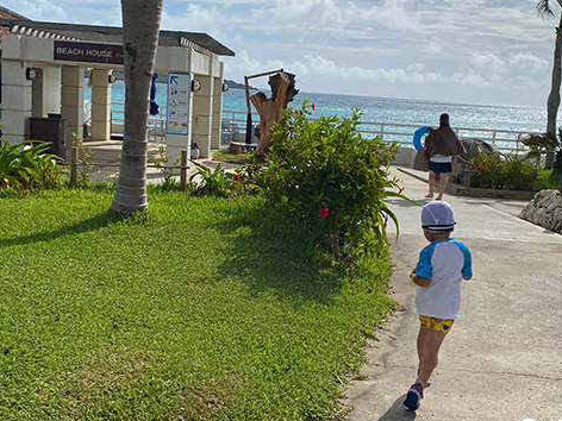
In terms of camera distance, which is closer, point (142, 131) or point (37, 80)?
point (142, 131)

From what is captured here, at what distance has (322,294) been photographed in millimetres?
6694

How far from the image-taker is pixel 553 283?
8.07 meters

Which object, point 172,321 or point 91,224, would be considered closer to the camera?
point 172,321

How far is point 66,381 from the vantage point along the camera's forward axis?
4.36 meters

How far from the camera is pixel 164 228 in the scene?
8.53 metres

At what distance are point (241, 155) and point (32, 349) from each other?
16.0 metres

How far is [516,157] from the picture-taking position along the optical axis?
16162mm

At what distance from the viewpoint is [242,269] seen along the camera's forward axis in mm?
7124

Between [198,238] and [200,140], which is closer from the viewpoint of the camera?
[198,238]

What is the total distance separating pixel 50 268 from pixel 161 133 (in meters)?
17.4

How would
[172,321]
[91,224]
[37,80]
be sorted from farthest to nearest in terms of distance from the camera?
[37,80] → [91,224] → [172,321]

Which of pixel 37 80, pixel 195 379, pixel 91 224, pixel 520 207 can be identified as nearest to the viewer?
pixel 195 379

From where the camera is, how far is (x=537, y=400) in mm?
4881

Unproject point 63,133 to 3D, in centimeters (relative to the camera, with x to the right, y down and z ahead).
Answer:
(-481, -170, 1555)

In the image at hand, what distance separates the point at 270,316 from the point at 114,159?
40.5 feet

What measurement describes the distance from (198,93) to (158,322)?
13668 millimetres

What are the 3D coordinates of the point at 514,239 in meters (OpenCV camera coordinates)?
(3.49, 0.44, 10.43)

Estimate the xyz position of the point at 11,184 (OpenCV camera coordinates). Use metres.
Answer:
(-3.87, -0.37, 10.10)

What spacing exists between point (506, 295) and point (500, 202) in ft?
25.5

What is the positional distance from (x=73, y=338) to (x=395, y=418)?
2294 millimetres

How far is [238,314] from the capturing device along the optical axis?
19.1ft

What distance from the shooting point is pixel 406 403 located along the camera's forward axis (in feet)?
15.1
